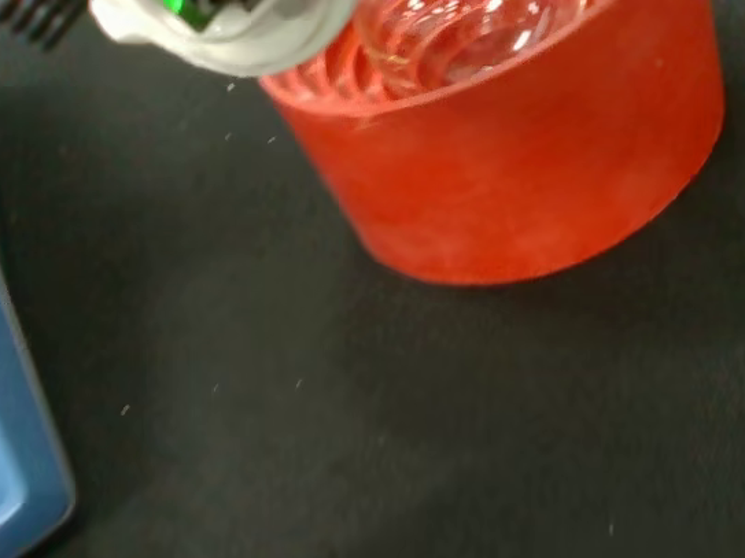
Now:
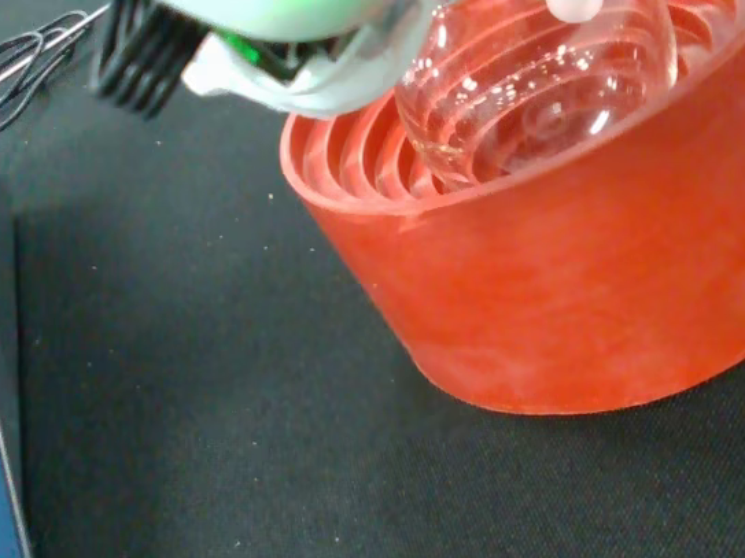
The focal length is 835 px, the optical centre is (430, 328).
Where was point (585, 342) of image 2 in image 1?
[500, 224]
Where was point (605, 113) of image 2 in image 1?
[527, 32]
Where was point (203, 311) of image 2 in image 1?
[171, 194]
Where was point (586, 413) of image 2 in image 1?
[500, 282]
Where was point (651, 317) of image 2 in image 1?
[551, 205]
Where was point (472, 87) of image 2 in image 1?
[418, 6]
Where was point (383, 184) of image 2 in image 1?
[341, 88]
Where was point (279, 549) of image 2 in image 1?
[251, 389]
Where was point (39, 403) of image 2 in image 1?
[22, 273]
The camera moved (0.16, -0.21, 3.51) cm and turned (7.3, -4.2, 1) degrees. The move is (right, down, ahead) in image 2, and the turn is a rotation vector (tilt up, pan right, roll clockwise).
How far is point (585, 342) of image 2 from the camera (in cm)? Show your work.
Same point in image 1: (500, 224)
Lens distortion: small
Without the rotation = (500, 224) rotated by (-7.3, 4.2, -1) degrees = (561, 329)
Disparity in x = 561 − 585 = -24 px
Pixels from centre = 561 − 430 = 131 px
Depth = (focal length × move right − pixels from centre × move ahead) ÷ disparity = (835 × 0.16 − 131 × 3.51) ÷ (-24) = (133.6 − 459.81) ÷ (-24) = -326.21 ÷ (-24) = 13.6 cm
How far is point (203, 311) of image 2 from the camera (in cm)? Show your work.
Same point in image 1: (171, 194)
Lens distortion: small
Without the rotation = (171, 194) rotated by (-7.3, 4.2, -1) degrees = (238, 307)
Disparity in x = 238 − 203 = 35 px
Pixels from centre = 238 − 430 = -192 px
Depth = (focal length × move right − pixels from centre × move ahead) ÷ disparity = (835 × 0.16 − (-192) × 3.51) ÷ 35 = (133.6 − (-673.92)) ÷ 35 = 807.52 ÷ 35 = 23.1 cm
